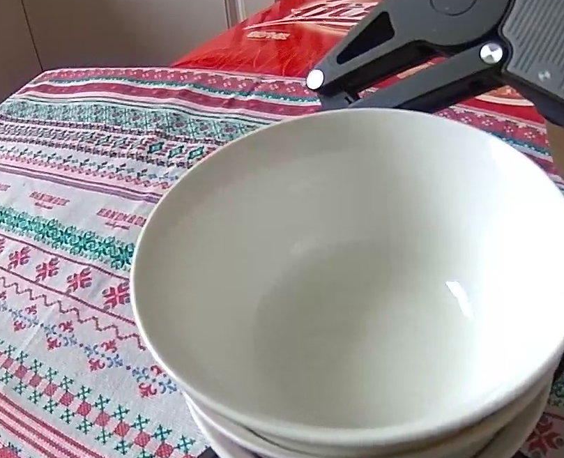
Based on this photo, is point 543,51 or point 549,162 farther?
point 549,162

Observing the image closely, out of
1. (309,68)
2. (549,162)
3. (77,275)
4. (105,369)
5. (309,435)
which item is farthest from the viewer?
(309,68)

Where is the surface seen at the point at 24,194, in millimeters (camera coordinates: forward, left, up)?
(331, 179, 30)

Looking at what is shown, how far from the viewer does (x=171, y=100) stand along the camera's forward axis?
397 millimetres

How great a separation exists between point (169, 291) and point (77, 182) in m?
0.236

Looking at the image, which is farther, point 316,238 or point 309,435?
point 316,238

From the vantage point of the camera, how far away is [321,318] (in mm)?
154

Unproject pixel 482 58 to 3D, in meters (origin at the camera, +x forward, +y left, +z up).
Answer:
(0.152, -0.061, 0.057)

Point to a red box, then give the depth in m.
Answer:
[294, 32], 0.514 m

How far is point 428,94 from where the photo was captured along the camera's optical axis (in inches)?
6.54

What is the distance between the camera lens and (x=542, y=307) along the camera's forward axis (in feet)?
0.366

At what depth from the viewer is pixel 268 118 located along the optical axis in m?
0.360

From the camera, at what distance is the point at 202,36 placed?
915mm

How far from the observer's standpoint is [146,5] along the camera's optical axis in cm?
91.6

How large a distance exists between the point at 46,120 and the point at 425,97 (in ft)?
1.194

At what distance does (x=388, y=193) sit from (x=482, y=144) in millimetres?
34

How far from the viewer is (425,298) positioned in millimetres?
152

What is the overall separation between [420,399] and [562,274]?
0.051 meters
